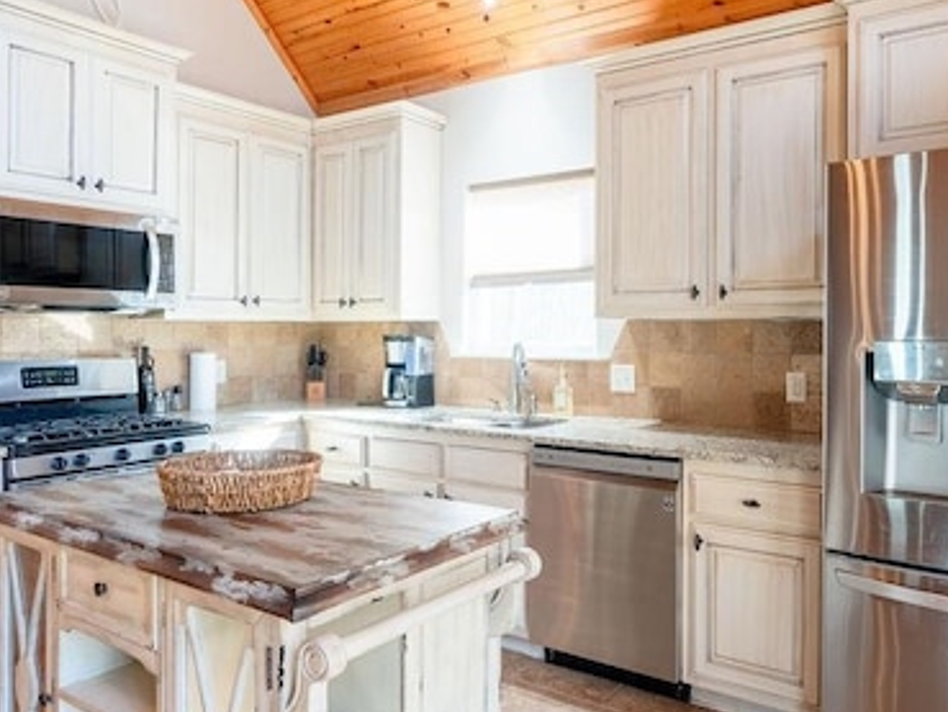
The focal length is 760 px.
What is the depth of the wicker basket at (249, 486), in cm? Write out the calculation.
Opposite edges: (158, 481), (319, 477)
Real size ≈ 34.0 cm
Apparent size = √((319 - 158)² + (481 - 477)²) = 161 px
Distance from the camera = focal length × real size / apparent size = 760 × 34.0 / 161 = 160.5 cm
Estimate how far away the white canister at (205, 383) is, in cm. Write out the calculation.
Opposite edges: (204, 350), (202, 416)
Real size ≈ 33.1 cm
Apparent size = √((204 - 202)² + (416 - 350)²) = 66 px
Distance from the camera = focal length × real size / apparent size = 760 × 33.1 / 66 = 381.2 cm
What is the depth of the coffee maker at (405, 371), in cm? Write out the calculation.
Opposite edges: (410, 334), (410, 407)
Real size ≈ 38.7 cm
Apparent size = 407 - 334 = 73 px
Distance from the camera = focal length × real size / apparent size = 760 × 38.7 / 73 = 402.9 cm
